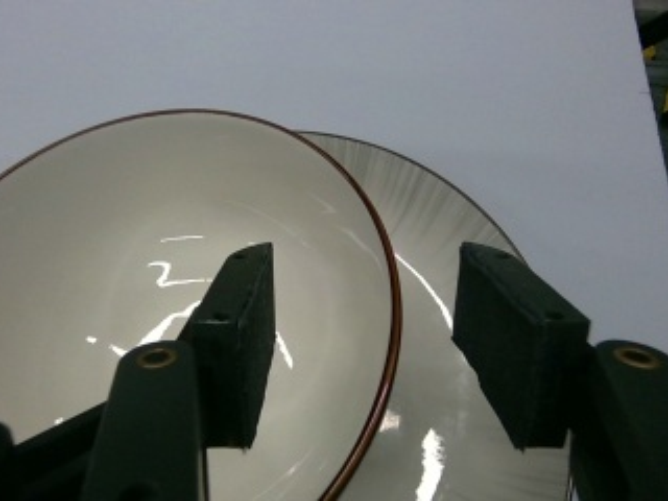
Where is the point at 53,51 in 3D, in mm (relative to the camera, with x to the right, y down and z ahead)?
(-164, -117, 260)

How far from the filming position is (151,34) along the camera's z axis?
0.26 meters

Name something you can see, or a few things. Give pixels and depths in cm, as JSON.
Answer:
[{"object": "pale ribbed plate", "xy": [428, 220], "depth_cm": 16.7}]

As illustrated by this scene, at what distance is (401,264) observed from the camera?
0.17 meters

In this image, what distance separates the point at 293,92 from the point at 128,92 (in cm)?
8.9

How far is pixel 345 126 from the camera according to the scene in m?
0.21

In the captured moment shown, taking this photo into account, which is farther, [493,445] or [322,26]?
[322,26]

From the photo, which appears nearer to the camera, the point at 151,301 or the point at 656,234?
the point at 151,301

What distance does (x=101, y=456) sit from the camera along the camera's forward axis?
4.8cm

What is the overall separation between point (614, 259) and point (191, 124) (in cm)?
15.7

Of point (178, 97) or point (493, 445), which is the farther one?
point (178, 97)

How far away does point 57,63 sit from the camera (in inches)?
9.98

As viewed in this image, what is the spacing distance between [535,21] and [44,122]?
26.5cm

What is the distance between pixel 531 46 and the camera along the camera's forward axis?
236mm

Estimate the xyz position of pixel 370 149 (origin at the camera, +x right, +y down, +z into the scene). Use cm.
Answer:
(1.3, -3.8, 16.9)

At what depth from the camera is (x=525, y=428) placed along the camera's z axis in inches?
3.05

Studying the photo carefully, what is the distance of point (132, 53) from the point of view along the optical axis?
0.25 meters

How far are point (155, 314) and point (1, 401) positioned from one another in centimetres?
5.0
